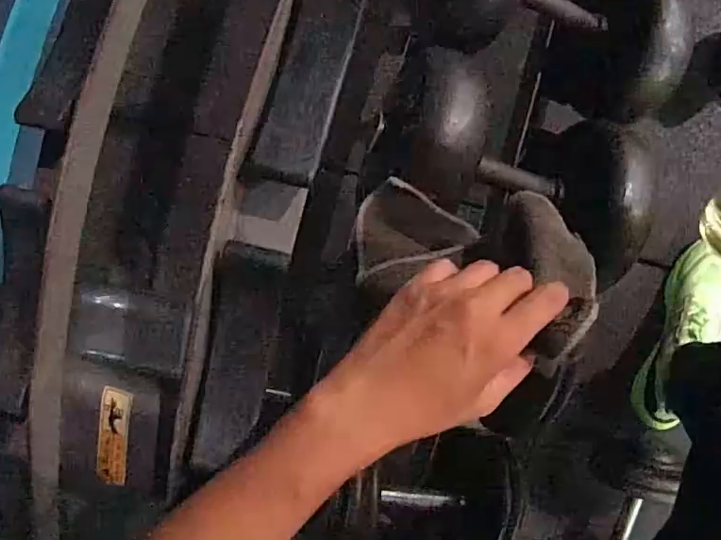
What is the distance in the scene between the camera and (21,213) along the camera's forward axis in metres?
0.348

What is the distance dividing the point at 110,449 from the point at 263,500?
17.2 centimetres

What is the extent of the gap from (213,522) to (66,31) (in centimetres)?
33.9

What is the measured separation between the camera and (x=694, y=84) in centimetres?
77.6

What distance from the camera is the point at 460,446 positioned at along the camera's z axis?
722 millimetres

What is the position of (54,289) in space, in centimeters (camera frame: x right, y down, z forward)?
(-21.4, 1.1, 36.5)

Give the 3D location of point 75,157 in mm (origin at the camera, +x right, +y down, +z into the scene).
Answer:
(-188, -74, 345)

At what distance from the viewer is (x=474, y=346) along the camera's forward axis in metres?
0.318

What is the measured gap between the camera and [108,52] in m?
0.339

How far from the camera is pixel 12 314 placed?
360mm

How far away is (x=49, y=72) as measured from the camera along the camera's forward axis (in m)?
0.352

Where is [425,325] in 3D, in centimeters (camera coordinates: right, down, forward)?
(3.7, 3.1, 32.8)

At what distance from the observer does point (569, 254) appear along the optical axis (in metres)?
0.395

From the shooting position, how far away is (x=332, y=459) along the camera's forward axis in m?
0.318
